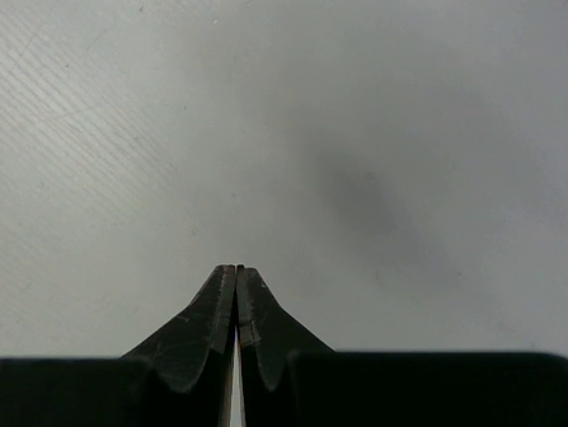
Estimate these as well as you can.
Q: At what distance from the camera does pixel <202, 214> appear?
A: Approximately 22.2 centimetres.
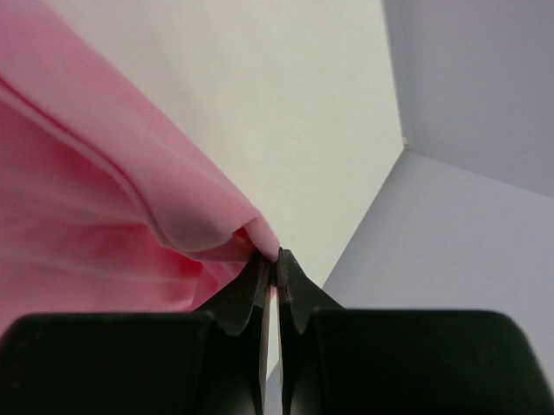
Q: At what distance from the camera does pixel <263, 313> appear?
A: Approximately 7.6 centimetres.
